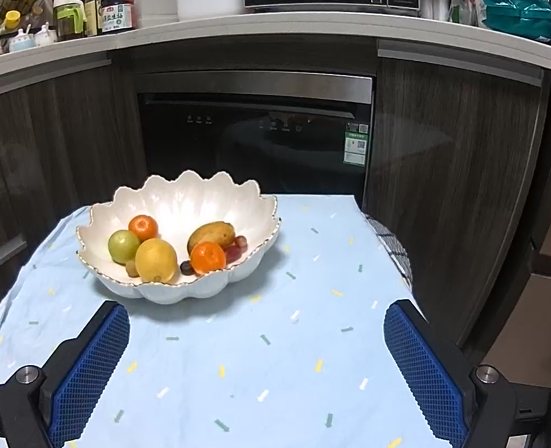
* **estimated depth of the surface at (314, 331):** 14.2 in.
* **the surface at (62, 7) distance from the surface at (153, 116):** 19.6 in.
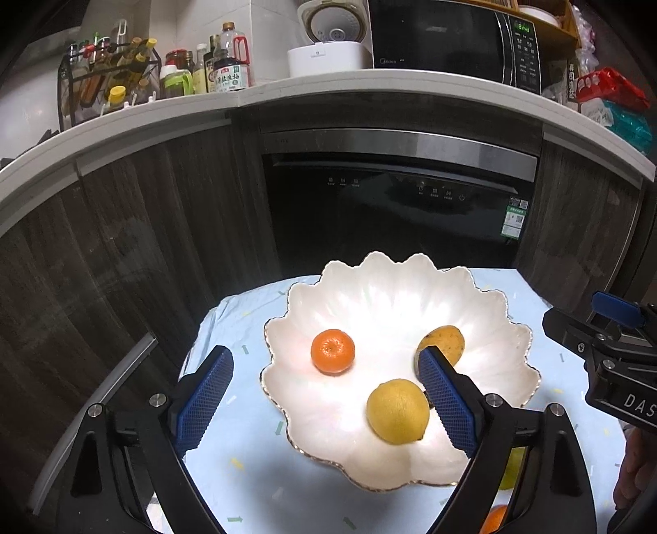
* **estimated depth of the surface at (330, 422):** 8.4 in.
* **the surface at (511, 151) distance from the surface at (369, 437):** 19.2 in.
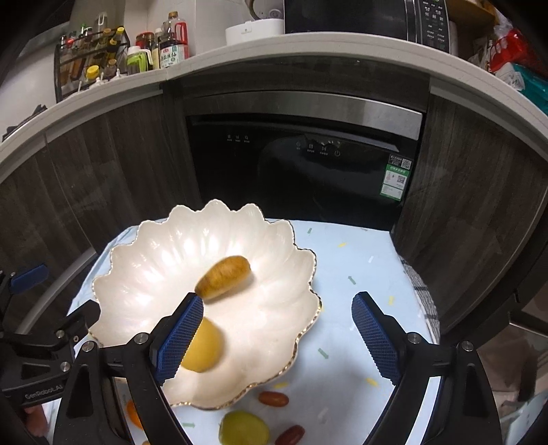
* **estimated depth of the surface at (351, 146):** 13.7 in.
* **the surface at (214, 204) distance from the surface at (433, 165):** 14.9 in.
